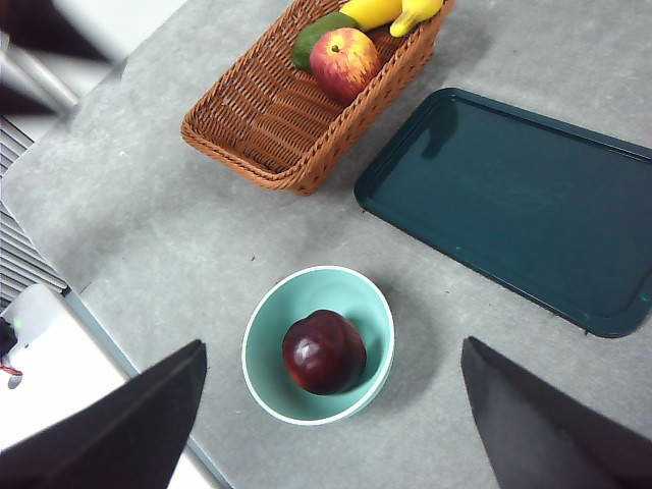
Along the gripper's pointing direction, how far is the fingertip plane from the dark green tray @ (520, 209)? The dark green tray is 27.3 cm ahead.
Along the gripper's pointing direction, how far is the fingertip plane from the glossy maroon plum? The glossy maroon plum is 16.0 cm ahead.
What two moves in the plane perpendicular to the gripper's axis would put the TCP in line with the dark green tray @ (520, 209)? The gripper should go 15.9 cm right and 4.4 cm down.
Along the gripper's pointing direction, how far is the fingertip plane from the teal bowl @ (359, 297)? The teal bowl is 22.2 cm ahead.
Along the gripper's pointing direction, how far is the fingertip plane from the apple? The apple is 38.8 cm ahead.
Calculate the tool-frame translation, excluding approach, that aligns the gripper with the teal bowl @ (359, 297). To center the teal bowl @ (359, 297) on the tool axis, the gripper moves 2.0 cm right and 10.2 cm down.
